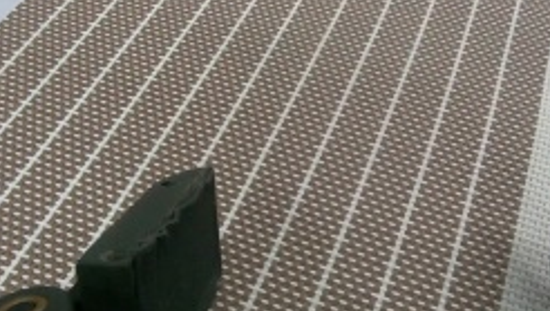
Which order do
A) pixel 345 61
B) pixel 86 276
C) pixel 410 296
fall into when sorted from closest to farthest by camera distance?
1. pixel 86 276
2. pixel 410 296
3. pixel 345 61

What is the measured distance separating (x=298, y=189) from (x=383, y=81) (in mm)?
40

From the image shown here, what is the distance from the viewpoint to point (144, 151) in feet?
0.41

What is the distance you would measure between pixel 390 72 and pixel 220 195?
0.06 meters

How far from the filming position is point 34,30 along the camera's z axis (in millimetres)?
150

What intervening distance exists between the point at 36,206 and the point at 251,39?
0.07 m

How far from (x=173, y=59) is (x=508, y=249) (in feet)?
0.33

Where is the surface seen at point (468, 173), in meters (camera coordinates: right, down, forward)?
(0.048, 0.004, 0.116)

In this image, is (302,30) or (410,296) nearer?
(410,296)

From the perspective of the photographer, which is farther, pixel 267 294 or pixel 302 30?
pixel 302 30

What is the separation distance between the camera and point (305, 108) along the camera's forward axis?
12.9cm

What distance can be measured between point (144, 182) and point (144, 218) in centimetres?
4.8

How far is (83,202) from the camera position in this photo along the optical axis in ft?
0.39

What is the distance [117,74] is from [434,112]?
0.09 meters

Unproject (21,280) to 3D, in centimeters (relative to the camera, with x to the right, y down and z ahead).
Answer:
(-5.3, 2.7, 11.0)

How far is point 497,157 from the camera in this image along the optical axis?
118 millimetres

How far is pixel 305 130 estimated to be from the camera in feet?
0.41

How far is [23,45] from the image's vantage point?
0.482 feet

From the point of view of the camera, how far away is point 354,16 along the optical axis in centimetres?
14.6

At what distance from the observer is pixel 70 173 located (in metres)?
0.12

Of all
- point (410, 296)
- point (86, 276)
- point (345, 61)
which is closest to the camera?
point (86, 276)

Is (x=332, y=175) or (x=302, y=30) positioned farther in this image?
(x=302, y=30)

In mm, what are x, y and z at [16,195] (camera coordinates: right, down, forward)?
(-59, 9, 121)
